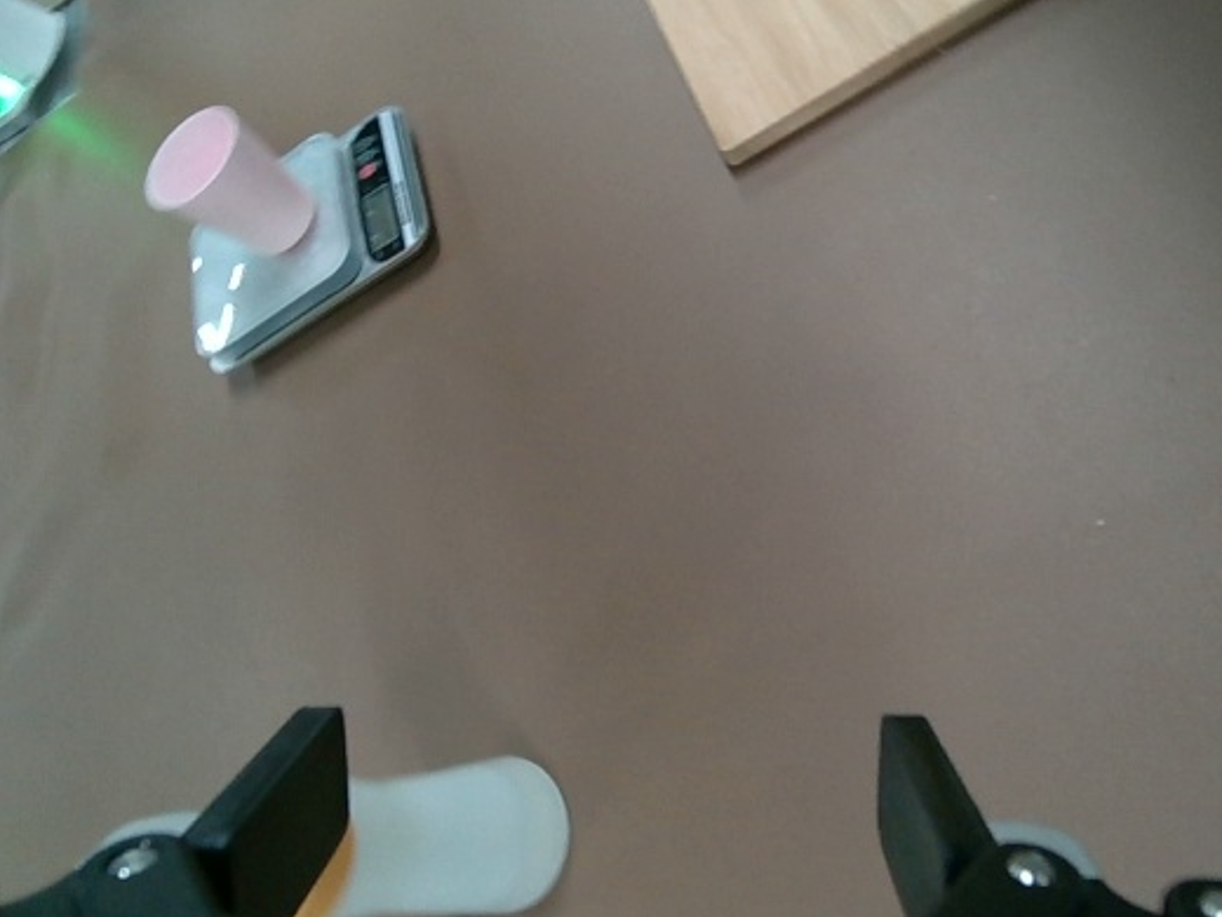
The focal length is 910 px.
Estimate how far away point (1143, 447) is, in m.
0.389
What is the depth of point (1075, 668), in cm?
37.0
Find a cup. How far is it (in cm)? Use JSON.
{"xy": [231, 179], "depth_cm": 57.7}
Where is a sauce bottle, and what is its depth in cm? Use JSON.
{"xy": [450, 840], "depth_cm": 38.0}
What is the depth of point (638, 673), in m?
0.454
